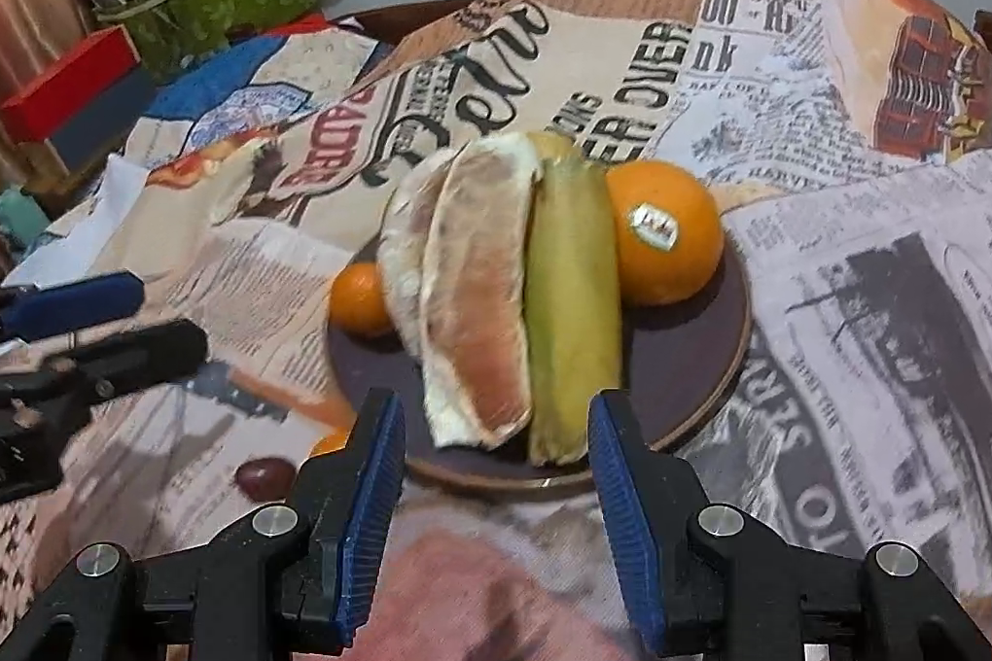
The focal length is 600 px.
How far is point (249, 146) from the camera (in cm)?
45.3
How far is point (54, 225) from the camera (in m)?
0.793
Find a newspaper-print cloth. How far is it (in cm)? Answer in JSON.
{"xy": [948, 383], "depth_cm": 20.3}
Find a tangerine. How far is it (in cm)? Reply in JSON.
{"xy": [667, 217], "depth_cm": 23.4}
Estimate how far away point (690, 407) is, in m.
0.212
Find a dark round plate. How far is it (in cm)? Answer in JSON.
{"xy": [684, 353], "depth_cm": 24.2}
